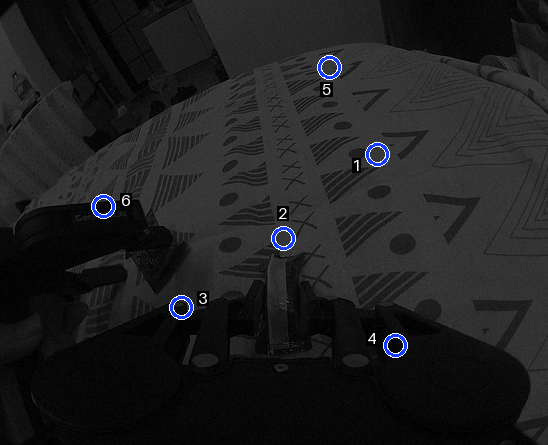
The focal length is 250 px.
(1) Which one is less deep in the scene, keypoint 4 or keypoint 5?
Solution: keypoint 4
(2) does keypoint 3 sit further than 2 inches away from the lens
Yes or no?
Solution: yes
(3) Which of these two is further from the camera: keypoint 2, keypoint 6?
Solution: keypoint 2
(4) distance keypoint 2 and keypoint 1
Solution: 4.2 inches
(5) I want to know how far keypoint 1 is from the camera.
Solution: 7.9 inches
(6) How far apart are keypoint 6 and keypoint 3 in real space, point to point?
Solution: 3.1 inches
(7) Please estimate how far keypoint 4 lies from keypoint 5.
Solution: 14.3 inches
